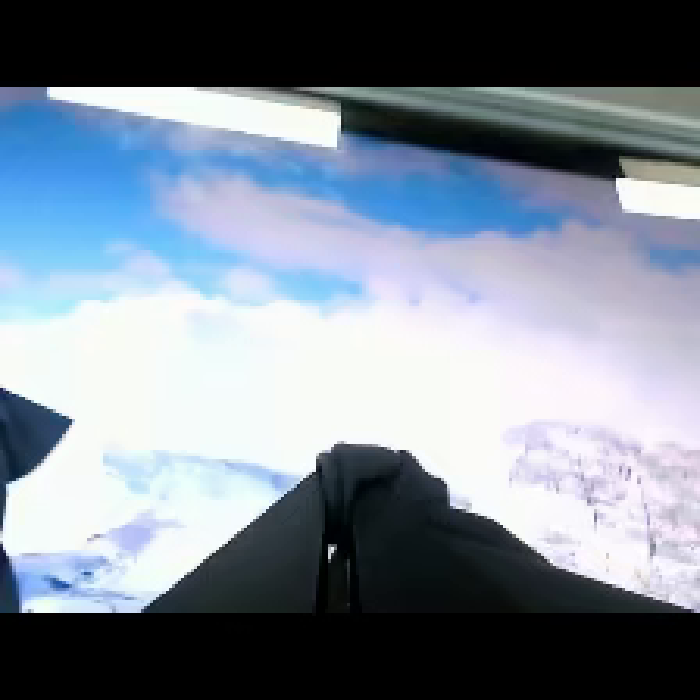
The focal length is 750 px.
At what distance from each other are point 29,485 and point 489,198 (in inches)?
18.83

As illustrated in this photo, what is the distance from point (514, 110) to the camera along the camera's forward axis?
30.59 inches

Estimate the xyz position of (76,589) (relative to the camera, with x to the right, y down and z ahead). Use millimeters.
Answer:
(-158, 143, 476)

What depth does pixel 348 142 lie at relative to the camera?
0.737 meters

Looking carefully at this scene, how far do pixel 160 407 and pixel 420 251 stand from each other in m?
0.270

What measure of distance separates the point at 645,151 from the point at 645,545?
43.1 centimetres

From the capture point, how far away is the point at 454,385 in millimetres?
604

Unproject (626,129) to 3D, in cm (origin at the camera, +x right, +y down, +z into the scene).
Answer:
(31.2, -24.3, 77.9)

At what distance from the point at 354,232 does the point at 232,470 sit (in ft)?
0.831

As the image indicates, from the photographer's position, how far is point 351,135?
0.743 m

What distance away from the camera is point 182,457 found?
54.3 centimetres

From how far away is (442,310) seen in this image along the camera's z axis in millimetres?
640

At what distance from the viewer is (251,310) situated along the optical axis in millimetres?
618

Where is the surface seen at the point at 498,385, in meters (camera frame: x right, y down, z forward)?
(0.140, 0.018, 0.608)

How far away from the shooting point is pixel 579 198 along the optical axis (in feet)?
2.391

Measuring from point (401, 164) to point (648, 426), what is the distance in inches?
13.07

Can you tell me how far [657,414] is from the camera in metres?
0.611

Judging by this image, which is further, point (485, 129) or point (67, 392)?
point (485, 129)

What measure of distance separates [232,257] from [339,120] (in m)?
0.213
